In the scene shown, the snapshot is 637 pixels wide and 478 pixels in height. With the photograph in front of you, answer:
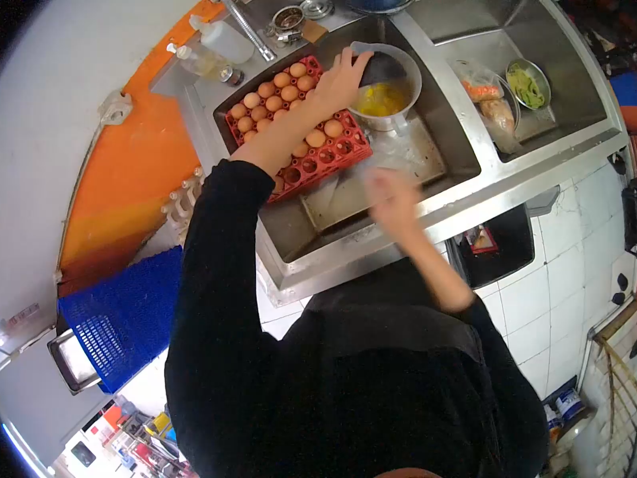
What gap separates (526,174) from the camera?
1.284 ft

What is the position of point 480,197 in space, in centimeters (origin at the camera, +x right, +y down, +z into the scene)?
(34.1, -9.2, 43.3)

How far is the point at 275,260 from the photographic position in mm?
580

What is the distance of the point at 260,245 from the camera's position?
57.9 centimetres

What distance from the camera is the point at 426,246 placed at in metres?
0.385

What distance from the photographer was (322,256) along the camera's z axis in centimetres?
55.4

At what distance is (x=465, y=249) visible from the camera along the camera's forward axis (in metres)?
0.952

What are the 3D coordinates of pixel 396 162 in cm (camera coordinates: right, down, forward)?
(25.1, -24.9, 74.2)

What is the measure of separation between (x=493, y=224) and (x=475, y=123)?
711 millimetres

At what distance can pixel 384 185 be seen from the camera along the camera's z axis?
2.538ft

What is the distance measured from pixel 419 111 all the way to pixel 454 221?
43.5cm

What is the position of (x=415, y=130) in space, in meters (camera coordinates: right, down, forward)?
(0.303, -0.350, 0.686)

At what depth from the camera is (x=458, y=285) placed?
342mm

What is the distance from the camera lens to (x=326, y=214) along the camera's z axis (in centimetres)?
81.8
